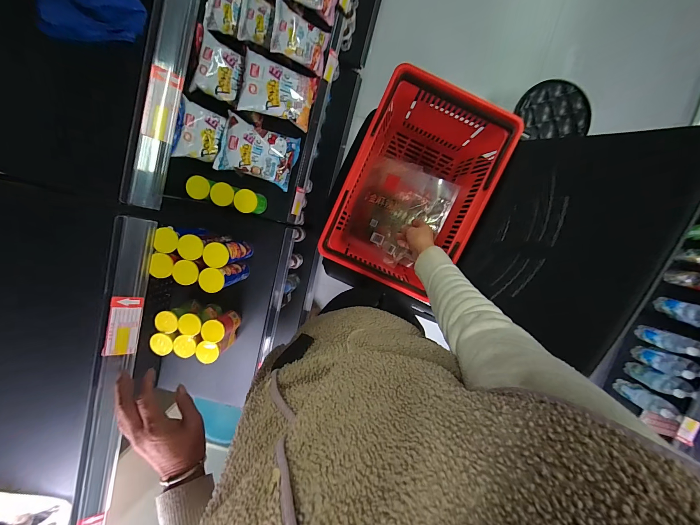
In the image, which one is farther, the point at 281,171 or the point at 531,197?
the point at 281,171

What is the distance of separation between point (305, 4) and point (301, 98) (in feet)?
0.91

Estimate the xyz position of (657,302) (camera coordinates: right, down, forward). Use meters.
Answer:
(1.324, 0.172, 1.271)

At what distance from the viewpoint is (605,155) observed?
0.55 meters

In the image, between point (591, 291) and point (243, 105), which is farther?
point (243, 105)

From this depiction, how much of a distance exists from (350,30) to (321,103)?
0.43 meters

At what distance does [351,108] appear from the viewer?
4.040 ft

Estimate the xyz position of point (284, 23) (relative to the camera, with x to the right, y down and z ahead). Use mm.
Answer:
(-185, -675, 833)

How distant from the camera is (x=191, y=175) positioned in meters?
0.86

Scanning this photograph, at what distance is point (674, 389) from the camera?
114.5 centimetres

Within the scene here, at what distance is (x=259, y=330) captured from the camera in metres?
1.05

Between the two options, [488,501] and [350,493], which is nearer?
[488,501]

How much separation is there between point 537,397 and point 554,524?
2.62 inches

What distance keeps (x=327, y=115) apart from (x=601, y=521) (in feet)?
4.35

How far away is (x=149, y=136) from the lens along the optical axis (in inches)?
16.11

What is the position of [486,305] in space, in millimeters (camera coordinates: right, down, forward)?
(203, 65, 438)

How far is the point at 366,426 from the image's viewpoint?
239 mm

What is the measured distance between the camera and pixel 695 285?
3.803ft

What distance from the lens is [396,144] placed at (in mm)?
902

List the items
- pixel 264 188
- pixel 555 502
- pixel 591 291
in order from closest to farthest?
1. pixel 555 502
2. pixel 591 291
3. pixel 264 188

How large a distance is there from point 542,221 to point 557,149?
15.9 centimetres

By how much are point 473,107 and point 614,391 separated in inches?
55.49

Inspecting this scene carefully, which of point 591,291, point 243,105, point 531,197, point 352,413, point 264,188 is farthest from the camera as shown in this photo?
point 264,188
